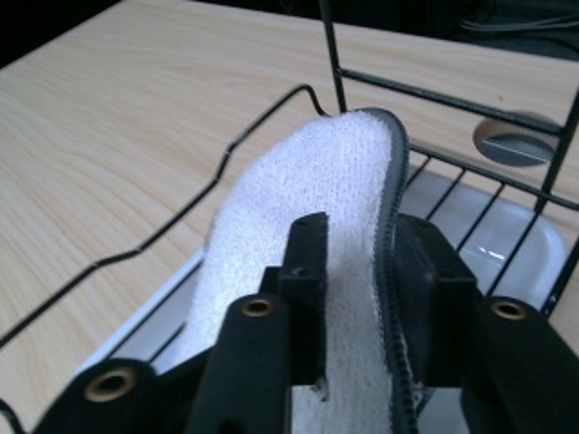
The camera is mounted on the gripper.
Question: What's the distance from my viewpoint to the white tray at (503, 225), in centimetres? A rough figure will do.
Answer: Estimated at 16 centimetres.

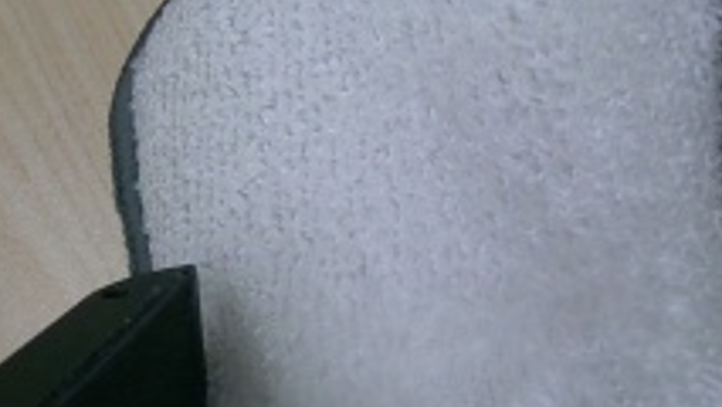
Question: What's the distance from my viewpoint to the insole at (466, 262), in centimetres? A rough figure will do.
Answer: Estimated at 9 centimetres.

